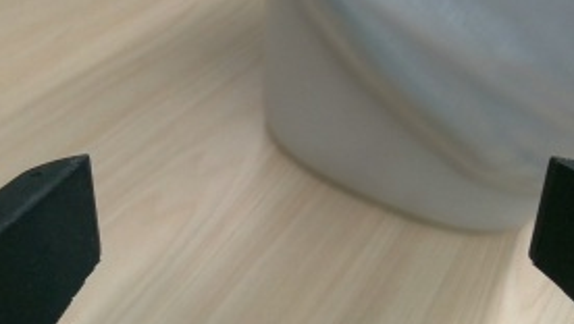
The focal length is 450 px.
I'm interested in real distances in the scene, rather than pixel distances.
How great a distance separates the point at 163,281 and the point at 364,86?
13.4 cm

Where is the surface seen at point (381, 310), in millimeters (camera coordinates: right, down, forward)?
(46, 72, 222)

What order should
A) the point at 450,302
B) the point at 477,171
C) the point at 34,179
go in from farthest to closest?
1. the point at 450,302
2. the point at 477,171
3. the point at 34,179

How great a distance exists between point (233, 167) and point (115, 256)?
3.25 inches

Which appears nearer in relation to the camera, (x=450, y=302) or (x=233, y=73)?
(x=450, y=302)

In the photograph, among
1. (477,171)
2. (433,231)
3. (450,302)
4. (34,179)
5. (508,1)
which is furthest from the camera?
(433,231)

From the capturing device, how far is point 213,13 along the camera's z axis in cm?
37.2

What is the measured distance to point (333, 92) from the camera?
0.706 ft

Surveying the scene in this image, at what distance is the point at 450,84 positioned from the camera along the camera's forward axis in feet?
0.548

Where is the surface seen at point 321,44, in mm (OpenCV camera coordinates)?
(15, -52, 199)

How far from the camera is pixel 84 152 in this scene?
0.882 feet

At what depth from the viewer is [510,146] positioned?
0.589 feet

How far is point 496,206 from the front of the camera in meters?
0.230

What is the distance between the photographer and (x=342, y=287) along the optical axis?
228 mm

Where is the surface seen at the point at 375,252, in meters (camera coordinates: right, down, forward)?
(0.046, 0.048, 0.242)

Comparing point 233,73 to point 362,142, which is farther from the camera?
point 233,73

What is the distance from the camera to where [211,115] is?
0.296 metres

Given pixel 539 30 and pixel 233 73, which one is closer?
pixel 539 30

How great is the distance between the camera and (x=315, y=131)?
24.4cm

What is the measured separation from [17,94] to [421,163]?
261 mm

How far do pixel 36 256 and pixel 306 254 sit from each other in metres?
0.178

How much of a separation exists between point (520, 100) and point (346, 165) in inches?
4.09

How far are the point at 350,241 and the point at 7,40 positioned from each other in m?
0.293
